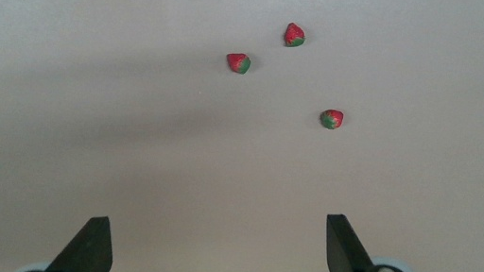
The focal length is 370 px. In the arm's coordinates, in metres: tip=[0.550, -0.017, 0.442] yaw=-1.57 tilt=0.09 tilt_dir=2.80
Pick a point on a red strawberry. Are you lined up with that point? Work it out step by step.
Red strawberry: pixel (294, 34)
Spot straight below the gripper: (242, 69)
Offset right in the image ≈ 0.082 m
Offset up in the image ≈ 0.056 m
Image right, in the arm's axes = (cos(yaw), sin(yaw)) = (cos(-1.57), sin(-1.57)) = (0.001, -1.000)
Image up, in the arm's axes = (-sin(yaw), cos(yaw)) = (1.000, 0.001)
Move = offset right × image right + offset up × image up = 0.082 × (0.001, -1.000) + 0.056 × (1.000, 0.001) = (0.056, -0.082) m
New position = tip + move = (0.550, -0.017) + (0.056, -0.082) = (0.606, -0.099) m
Distance to move = √(0.056² + (-0.082)²) = 0.099 m
Lined up (within 0.02 m)? 0.099 ≥ 0.02, so no
